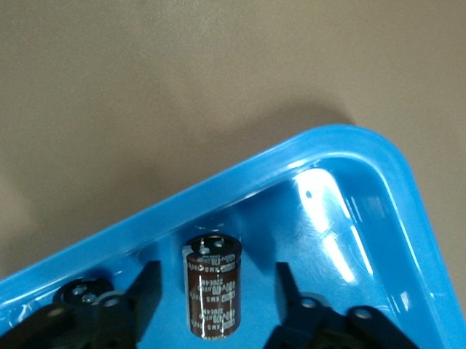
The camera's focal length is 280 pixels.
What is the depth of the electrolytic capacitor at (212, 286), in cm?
13.2
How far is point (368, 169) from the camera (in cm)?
12.1
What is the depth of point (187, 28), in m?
0.134
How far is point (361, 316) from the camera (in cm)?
10.2
